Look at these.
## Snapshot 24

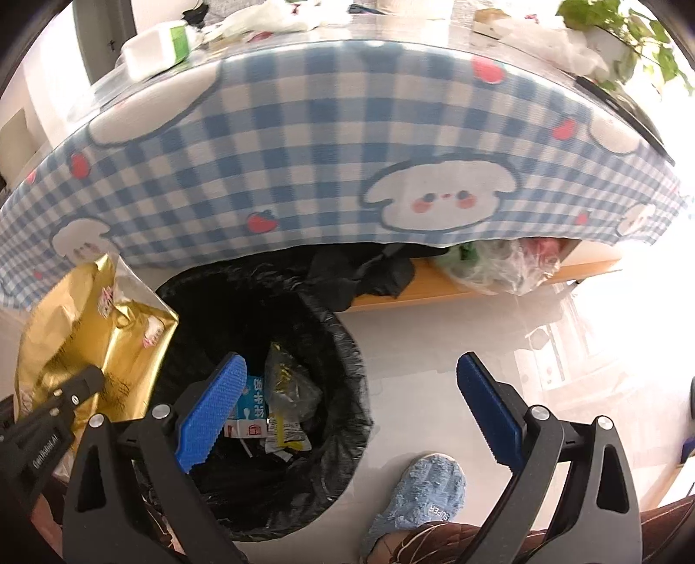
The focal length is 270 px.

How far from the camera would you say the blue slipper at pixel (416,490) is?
310 mm

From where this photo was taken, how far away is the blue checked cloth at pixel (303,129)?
128 mm

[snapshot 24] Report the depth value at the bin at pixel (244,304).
297 mm

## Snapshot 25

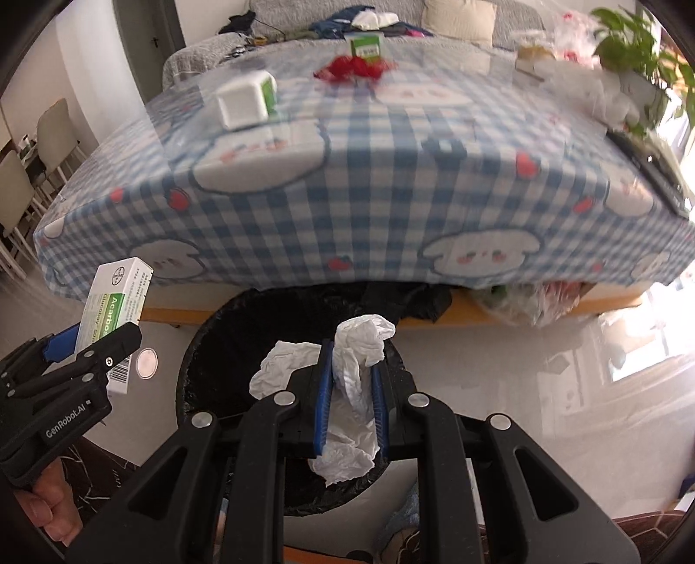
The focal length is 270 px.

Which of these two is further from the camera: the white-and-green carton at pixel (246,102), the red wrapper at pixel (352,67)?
the red wrapper

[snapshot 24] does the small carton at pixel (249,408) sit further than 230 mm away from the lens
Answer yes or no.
yes

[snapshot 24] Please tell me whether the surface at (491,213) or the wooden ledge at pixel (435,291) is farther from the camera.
the wooden ledge at pixel (435,291)

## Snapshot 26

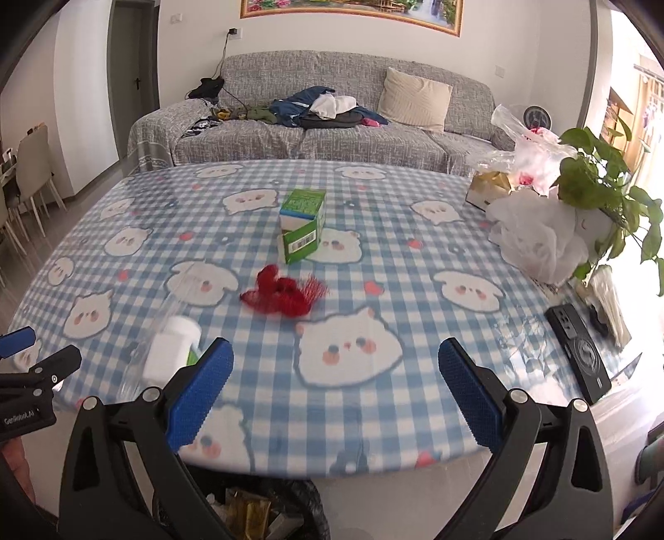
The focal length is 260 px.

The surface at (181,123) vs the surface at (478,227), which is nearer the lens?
the surface at (478,227)

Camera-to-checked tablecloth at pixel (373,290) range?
290 mm

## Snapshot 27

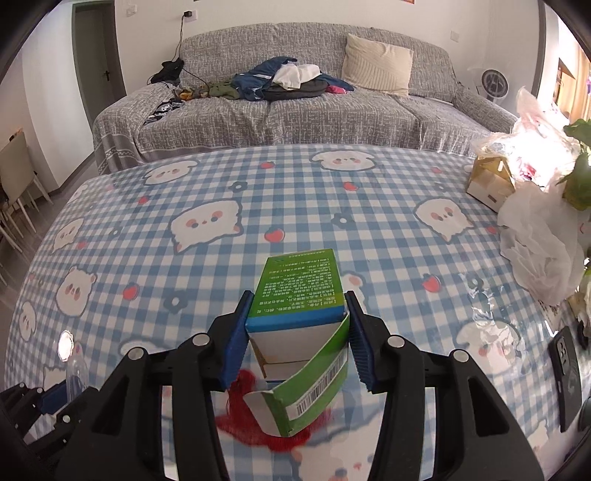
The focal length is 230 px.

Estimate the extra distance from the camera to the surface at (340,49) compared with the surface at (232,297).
807 mm

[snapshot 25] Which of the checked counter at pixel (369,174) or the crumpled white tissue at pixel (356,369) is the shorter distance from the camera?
the crumpled white tissue

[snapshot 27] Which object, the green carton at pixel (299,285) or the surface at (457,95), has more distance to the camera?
the surface at (457,95)

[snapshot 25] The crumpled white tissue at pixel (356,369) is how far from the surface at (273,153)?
141 mm

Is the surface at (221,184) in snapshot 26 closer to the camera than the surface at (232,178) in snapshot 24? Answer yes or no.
no

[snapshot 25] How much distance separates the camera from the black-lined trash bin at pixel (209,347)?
316 mm

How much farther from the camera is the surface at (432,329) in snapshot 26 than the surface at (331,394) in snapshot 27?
163 mm

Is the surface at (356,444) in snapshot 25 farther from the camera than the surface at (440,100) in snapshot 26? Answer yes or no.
no

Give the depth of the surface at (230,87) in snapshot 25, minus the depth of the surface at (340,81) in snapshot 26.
-1117 mm

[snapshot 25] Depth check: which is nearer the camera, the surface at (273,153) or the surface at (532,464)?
the surface at (532,464)

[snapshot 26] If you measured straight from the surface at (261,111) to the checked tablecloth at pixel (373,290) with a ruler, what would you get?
1348 mm

